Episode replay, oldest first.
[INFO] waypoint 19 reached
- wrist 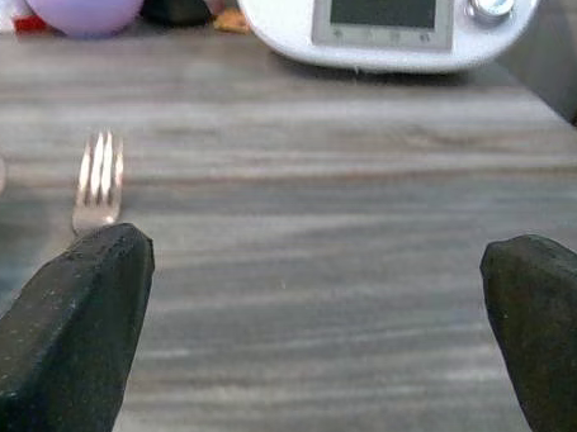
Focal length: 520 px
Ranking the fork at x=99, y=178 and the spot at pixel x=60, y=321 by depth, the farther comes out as the fork at x=99, y=178.
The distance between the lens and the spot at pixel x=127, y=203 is 273 mm.
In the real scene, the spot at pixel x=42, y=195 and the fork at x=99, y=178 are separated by 32 mm, point to point.
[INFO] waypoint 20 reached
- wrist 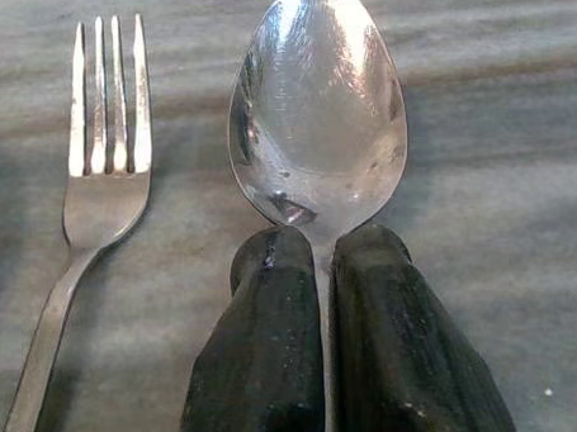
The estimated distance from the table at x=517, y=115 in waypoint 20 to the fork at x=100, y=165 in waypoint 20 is 103 mm.
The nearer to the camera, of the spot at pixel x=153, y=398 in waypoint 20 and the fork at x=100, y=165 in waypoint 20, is the spot at pixel x=153, y=398 in waypoint 20.
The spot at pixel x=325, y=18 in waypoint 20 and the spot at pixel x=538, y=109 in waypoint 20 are 57 mm apart.
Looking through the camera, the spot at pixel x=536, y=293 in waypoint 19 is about 85 mm away.
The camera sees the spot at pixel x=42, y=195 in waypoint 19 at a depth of 273 mm.
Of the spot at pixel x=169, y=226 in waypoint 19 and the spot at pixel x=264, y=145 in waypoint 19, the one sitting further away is the spot at pixel x=264, y=145 in waypoint 19.
